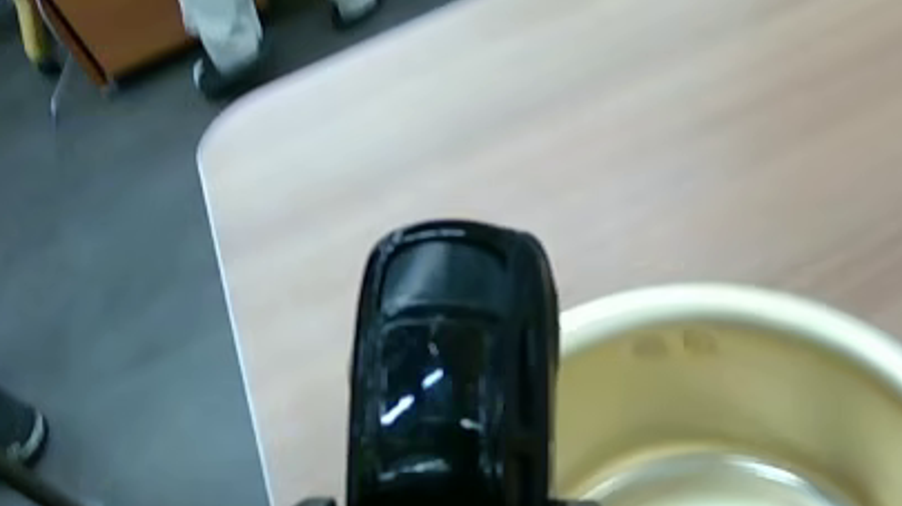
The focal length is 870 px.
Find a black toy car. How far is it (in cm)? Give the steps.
Pixel: (455, 462)
Edges: (348, 474), (548, 479)
Apparent size = √((548 − 348)² + (479 − 474)²) = 200 px
Physical size ≈ 2.6 cm
Depth = focal length × physical size / apparent size = 870 × 2.6 / 200 = 11.3 cm
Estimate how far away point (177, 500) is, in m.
1.084
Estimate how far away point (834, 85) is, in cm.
40.0
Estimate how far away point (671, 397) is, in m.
0.274
